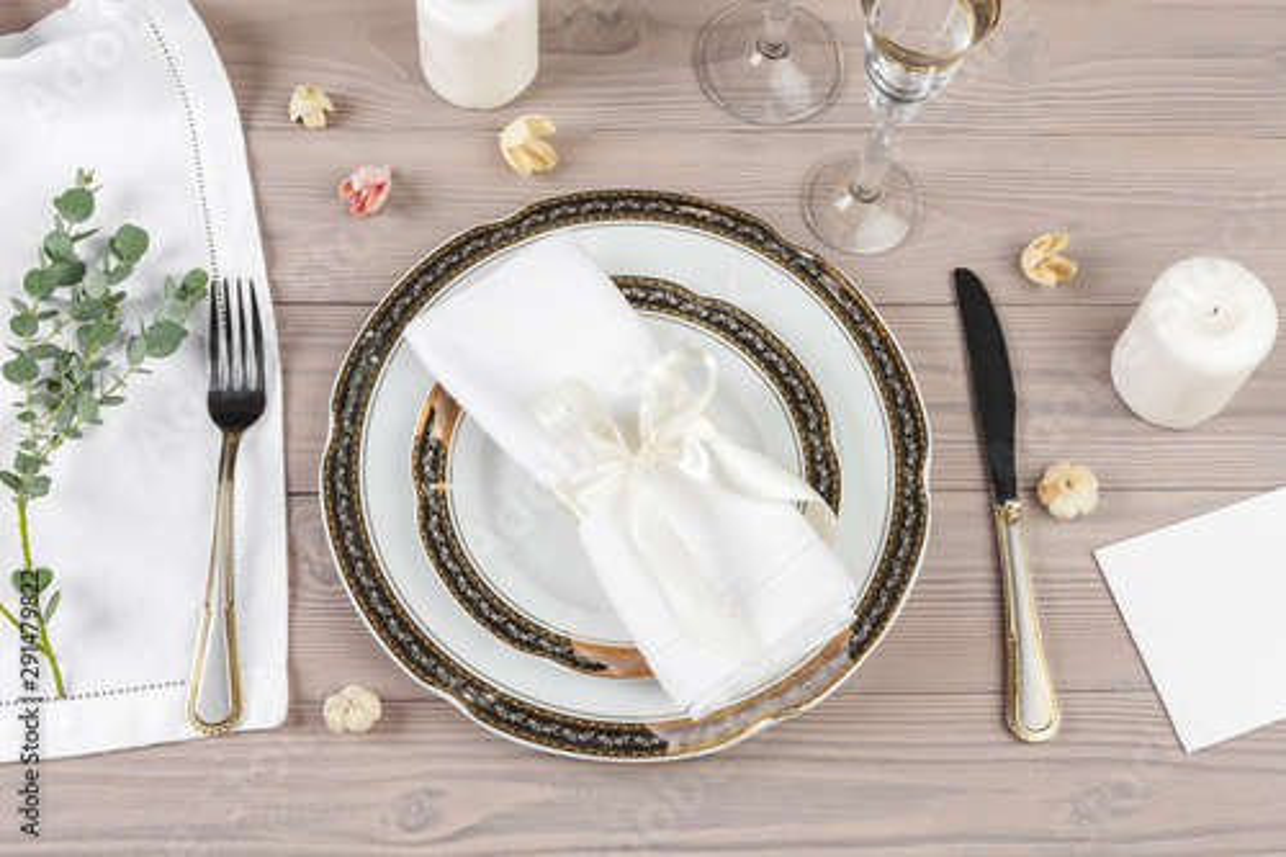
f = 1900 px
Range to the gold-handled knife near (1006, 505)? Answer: 88.4 cm
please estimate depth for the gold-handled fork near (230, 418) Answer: 87.6 cm
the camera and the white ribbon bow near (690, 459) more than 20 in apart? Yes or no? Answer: Yes
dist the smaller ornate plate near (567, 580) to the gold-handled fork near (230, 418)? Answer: 17.3 cm
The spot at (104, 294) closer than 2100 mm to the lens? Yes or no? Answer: Yes
